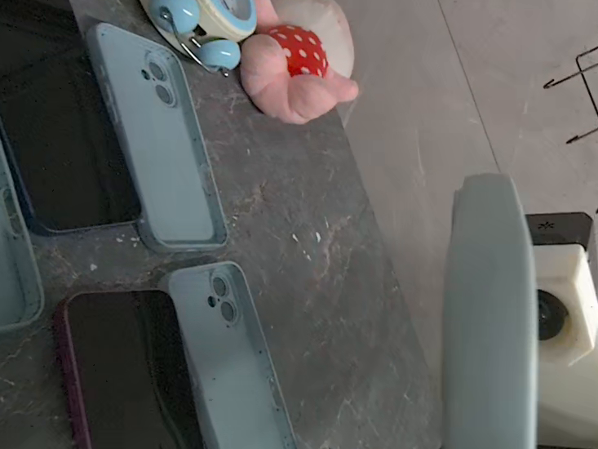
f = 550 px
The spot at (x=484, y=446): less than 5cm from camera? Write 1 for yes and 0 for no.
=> 0
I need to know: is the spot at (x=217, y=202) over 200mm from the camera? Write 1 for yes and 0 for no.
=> 1
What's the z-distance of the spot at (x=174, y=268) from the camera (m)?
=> 0.414m.
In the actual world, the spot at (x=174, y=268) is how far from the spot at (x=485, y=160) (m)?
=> 0.486m.
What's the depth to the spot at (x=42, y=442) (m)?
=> 0.304m.
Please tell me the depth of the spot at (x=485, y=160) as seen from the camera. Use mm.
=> 746mm.
